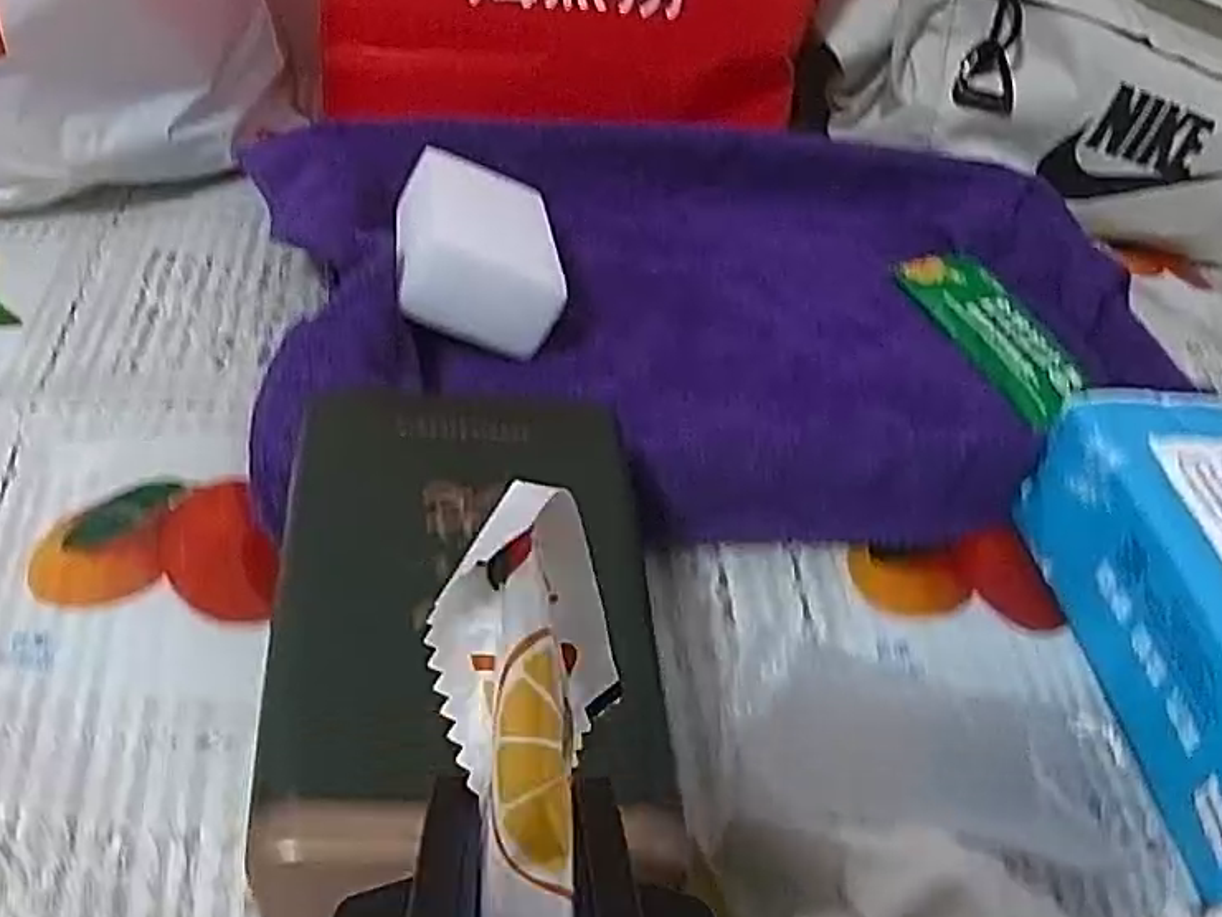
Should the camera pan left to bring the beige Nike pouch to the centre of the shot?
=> No.
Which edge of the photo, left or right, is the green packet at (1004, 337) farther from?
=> Left.
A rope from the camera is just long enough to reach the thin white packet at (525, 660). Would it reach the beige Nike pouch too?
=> No.
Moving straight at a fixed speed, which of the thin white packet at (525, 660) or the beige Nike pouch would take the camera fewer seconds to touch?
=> The thin white packet.
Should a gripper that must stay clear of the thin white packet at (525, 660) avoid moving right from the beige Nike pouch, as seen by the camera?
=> No.
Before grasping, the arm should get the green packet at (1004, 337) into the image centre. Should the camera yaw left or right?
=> Right.
